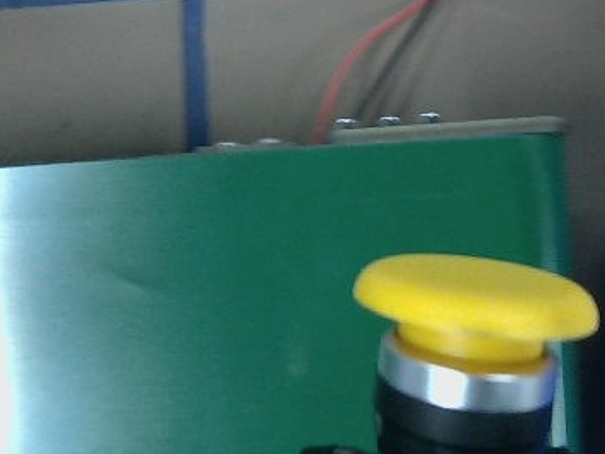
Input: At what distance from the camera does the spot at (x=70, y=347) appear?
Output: About 27.2 centimetres from the camera.
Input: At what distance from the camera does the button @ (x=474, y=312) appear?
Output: About 13.0 centimetres from the camera.
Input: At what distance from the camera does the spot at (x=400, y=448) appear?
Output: About 13.5 centimetres from the camera.
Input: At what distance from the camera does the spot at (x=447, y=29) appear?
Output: About 33.2 centimetres from the camera.
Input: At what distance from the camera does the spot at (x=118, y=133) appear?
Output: About 34.5 centimetres from the camera.
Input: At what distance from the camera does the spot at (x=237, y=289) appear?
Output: About 26.7 centimetres from the camera.
